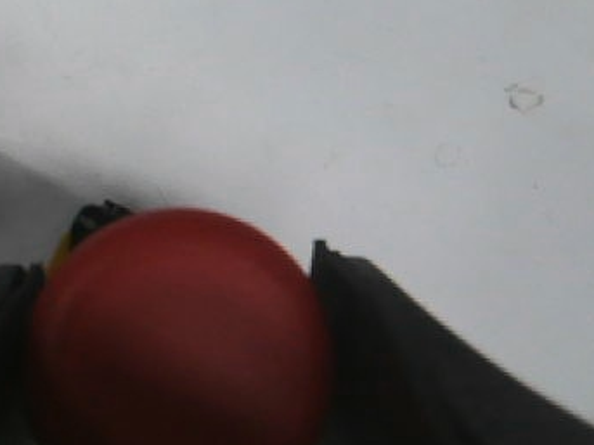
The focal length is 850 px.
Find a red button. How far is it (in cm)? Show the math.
Position in the image: (180, 371)
Opposite edges: (28, 370), (331, 370)
Span in pixels = 331 − 28 = 303 px
True span ≈ 3.7 cm
Depth = focal length × true span ÷ span in pixels = 850 × 3.7 ÷ 303 = 10.4 cm
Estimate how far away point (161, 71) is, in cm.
18.5
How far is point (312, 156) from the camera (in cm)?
18.9
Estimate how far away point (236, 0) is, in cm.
18.9
